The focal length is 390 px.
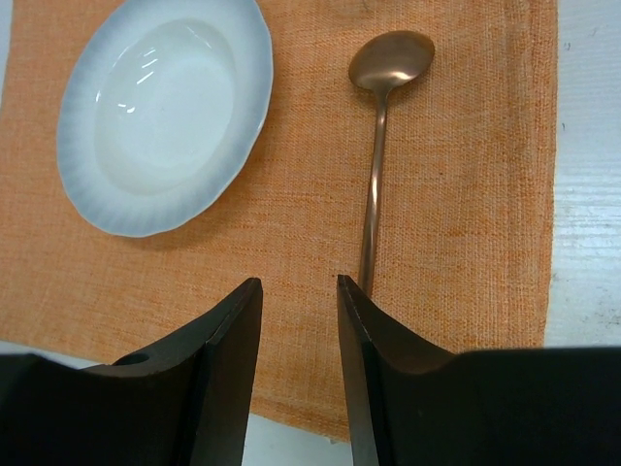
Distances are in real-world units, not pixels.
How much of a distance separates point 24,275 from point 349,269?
279mm

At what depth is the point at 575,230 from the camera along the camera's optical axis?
0.183m

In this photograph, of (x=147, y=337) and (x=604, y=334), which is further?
(x=147, y=337)

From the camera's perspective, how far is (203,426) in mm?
69

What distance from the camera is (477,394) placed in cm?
3.1

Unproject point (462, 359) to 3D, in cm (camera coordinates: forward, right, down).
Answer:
(3.3, 1.3, 1.1)

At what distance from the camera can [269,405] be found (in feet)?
0.729

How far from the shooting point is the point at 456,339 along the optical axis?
0.597ft

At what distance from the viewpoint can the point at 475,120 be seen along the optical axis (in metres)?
0.197

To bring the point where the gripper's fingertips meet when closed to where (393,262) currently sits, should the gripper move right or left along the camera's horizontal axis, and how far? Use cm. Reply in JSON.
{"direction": "right", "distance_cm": 4.9}

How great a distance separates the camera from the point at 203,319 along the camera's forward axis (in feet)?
0.327

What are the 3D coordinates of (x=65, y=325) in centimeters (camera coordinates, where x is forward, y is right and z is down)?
(28.4, -18.5, 6.7)

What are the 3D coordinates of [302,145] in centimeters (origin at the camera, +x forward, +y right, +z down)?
(24.0, -0.6, -5.7)

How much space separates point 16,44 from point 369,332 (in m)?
0.456

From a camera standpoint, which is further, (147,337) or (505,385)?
(147,337)

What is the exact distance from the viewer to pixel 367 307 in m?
0.106

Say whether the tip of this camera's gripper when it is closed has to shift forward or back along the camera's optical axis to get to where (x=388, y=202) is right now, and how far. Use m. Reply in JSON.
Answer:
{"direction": "forward", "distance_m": 0.065}

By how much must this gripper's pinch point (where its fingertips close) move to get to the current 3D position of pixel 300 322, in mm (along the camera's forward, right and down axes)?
(72, -2, 31)

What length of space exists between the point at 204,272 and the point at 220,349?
17.7 centimetres

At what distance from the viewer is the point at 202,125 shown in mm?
267

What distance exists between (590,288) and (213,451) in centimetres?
18.2

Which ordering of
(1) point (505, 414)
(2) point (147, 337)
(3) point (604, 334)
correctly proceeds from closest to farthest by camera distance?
(1) point (505, 414) → (3) point (604, 334) → (2) point (147, 337)

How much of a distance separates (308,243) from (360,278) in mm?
39

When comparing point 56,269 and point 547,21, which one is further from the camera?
point 56,269

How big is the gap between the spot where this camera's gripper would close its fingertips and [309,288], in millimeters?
75

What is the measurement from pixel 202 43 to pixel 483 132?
19.6 centimetres

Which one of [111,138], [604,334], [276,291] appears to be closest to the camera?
[604,334]
